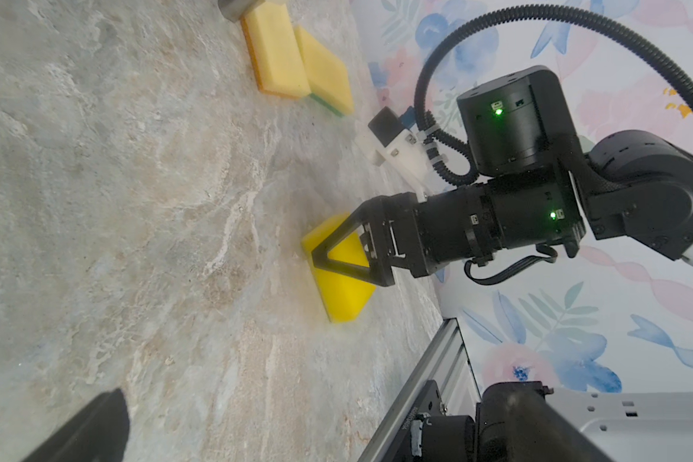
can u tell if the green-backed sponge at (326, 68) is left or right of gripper right
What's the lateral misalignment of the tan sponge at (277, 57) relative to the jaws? left 35 millimeters
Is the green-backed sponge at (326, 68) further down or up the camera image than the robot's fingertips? up
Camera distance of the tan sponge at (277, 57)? about 402 millimeters
